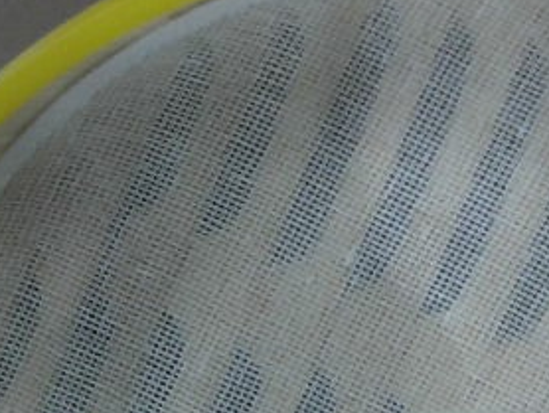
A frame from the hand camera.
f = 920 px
**Please report the distance between the lens and the spot at (364, 338). (in m) Number only.**
0.189

**i need the depth for the spot at (405, 392)
(in m) Number only.**
0.189

**Give an estimate of the distance between the spot at (271, 336) and the spot at (397, 151). (in m) Number only.**
0.045

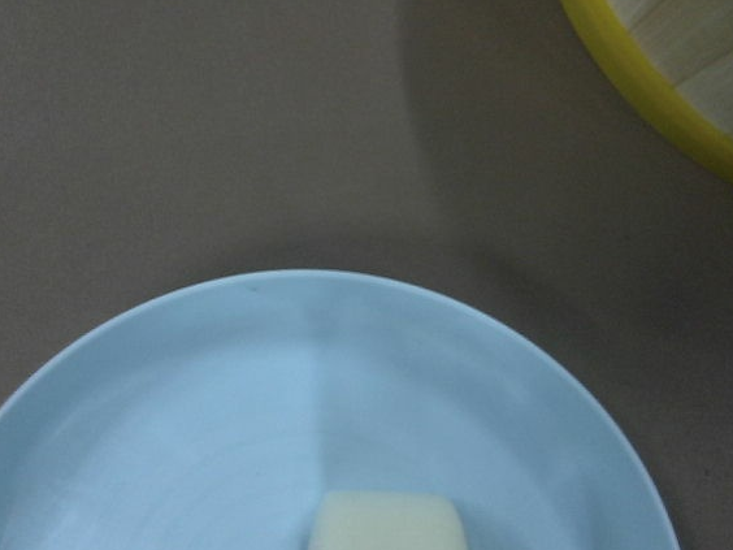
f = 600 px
**Please report the distance between the lens and the spot at (0, 525). (in m) Number only.**
0.146

**i need the depth for the spot at (335, 346)
(in m) Number only.**
0.160

**Give an estimate of the distance between the spot at (595, 411) and the spot at (0, 525). (in m) Number only.**
0.150

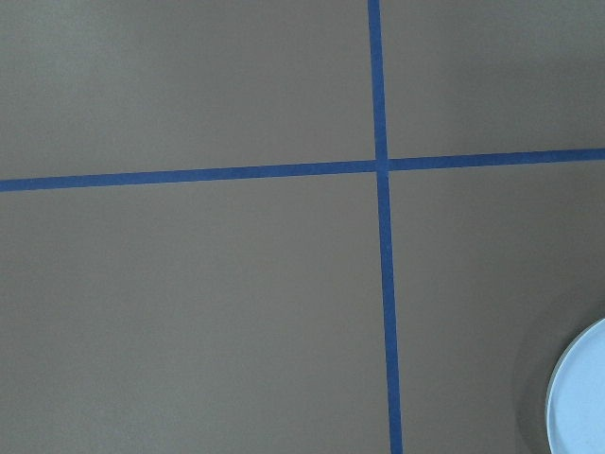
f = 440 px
**Please report the distance between the lens and the spot at (50, 13). (in m) Number only.**
0.386

**i need the depth for the spot at (383, 113)
(in m) Number only.**
0.375

**Give an estimate of the distance between the spot at (536, 424) and the spot at (251, 165). (in m) Number only.**
0.324

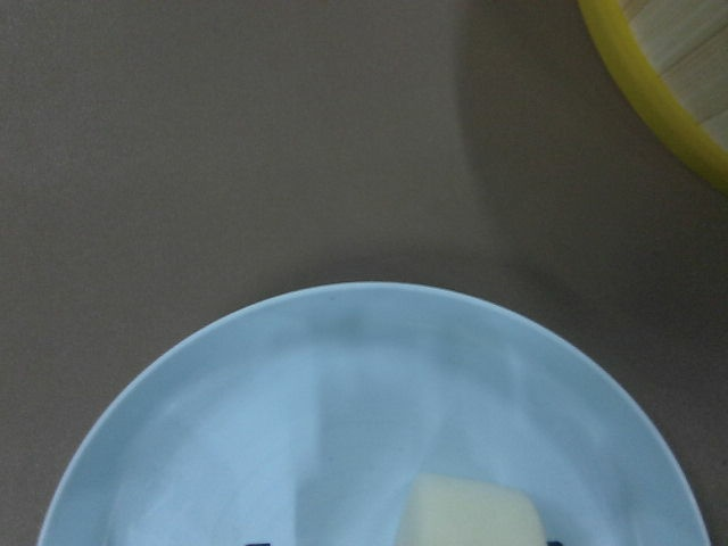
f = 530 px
**Please report the distance between the lens and the spot at (585, 498). (in m) Number only.**
0.158

**i need the depth for the spot at (485, 365)
(in m) Number only.**
0.160

**Give an estimate of the distance between the spot at (485, 365) and the spot at (585, 498). (in m) Number only.**
0.050

